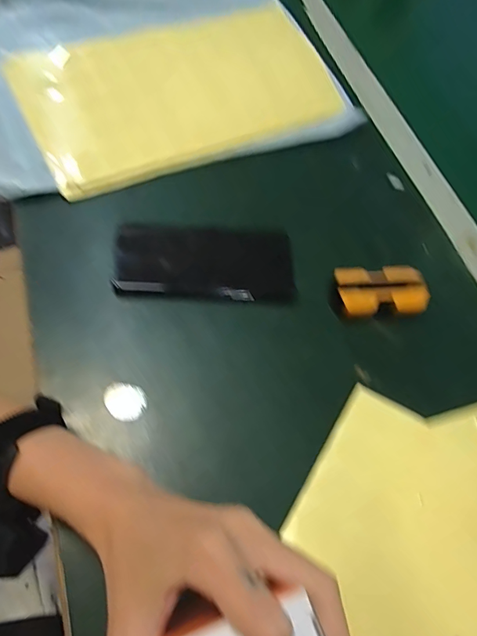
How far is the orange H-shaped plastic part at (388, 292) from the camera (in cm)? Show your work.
Edges: (336, 294), (428, 288)
Physical size across the line of sight ≈ 7.9 cm
Size in the image = √((428 - 336)² + (294 - 288)²) = 92 px
Focal length ≈ 410 px
Distance from the camera = focal length · physical size / size in the image = 410 · 7.9 / 92 = 35.2 cm
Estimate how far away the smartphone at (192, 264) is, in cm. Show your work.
Edges: (113, 258), (294, 269)
Physical size across the line of sight ≈ 15.6 cm
Size in the image = √((294 - 113)² + (269 - 258)²) = 181 px
Distance from the camera = focal length · physical size / size in the image = 410 · 15.6 / 181 = 35.3 cm
